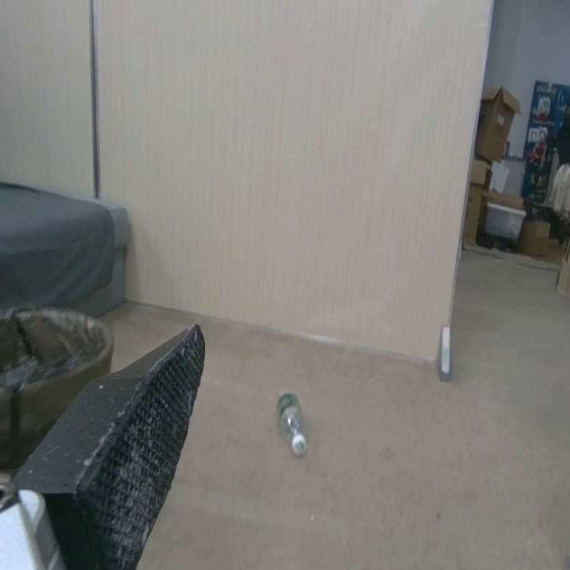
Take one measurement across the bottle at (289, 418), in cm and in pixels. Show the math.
Actual size ≈ 14.7 cm
Edges: (286, 393), (295, 455)
Size in pixels = √((295 − 286)² + (455 − 393)²) = 63 px
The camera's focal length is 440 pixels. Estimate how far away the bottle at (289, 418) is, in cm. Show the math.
Depth = focal length × actual size ÷ size in pixels = 440 × 14.7 ÷ 63 = 102.7 cm
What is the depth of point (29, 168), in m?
1.567
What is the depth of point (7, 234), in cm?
105.6
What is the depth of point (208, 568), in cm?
68.1
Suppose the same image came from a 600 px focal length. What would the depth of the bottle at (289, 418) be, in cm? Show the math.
Depth = focal length × actual size ÷ size in pixels = 600 × 14.7 ÷ 63 = 140.0 cm
